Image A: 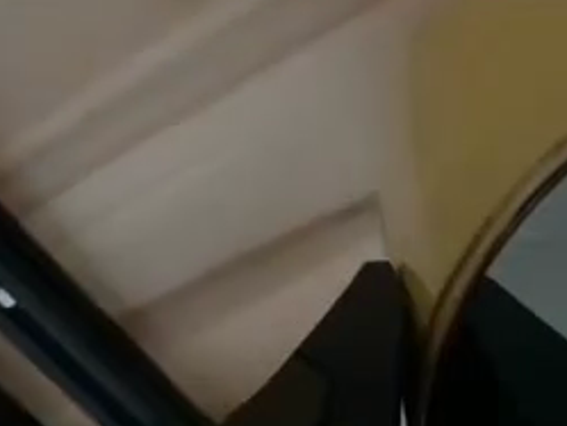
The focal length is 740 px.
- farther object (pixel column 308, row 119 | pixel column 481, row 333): pixel column 308, row 119
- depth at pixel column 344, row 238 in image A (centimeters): 24.4
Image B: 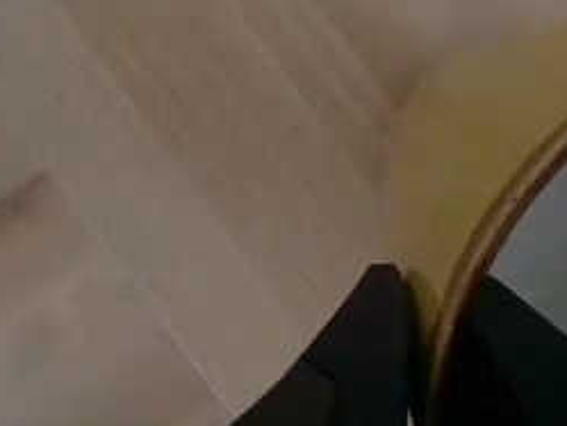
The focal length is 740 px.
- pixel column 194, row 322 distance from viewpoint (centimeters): 20.6
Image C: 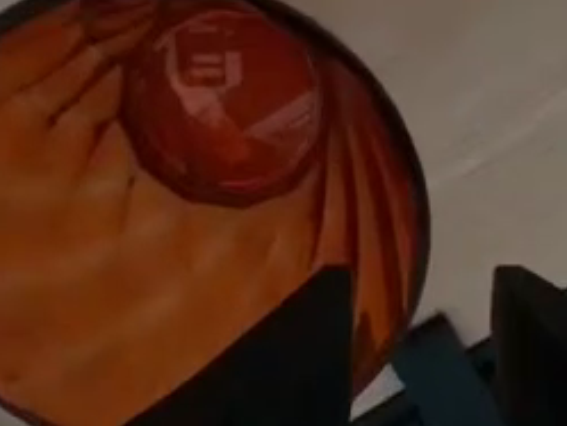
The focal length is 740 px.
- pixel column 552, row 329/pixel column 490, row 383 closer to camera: pixel column 552, row 329
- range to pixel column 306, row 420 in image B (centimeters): 6.3
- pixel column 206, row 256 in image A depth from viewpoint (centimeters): 25.1
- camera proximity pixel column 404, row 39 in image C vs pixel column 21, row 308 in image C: pixel column 21, row 308 in image C
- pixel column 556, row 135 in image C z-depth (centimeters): 23.3
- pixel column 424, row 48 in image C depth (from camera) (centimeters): 22.4
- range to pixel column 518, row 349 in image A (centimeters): 7.4
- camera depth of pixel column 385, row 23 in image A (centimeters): 20.8
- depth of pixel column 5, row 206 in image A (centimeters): 24.7
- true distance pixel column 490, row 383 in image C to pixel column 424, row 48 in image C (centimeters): 12.2
